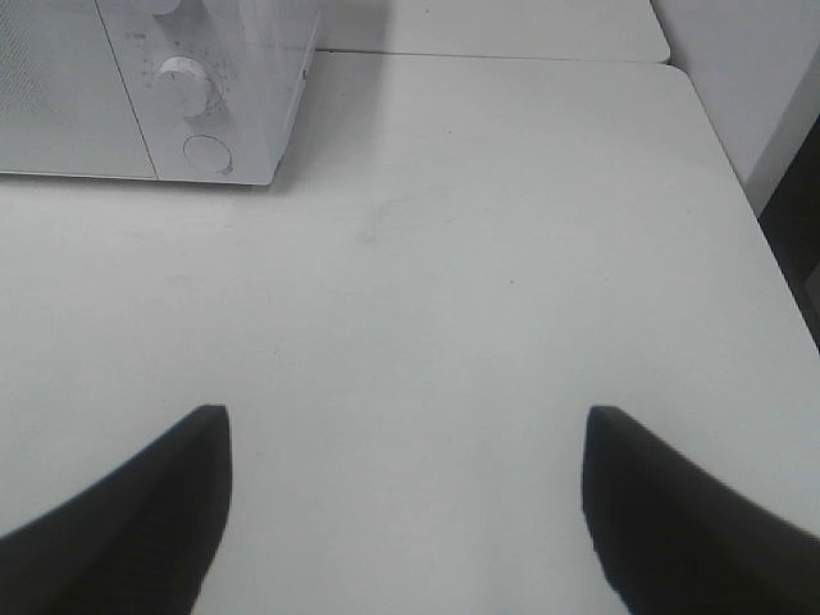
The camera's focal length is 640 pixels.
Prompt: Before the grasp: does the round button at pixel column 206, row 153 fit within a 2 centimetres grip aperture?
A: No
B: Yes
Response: A

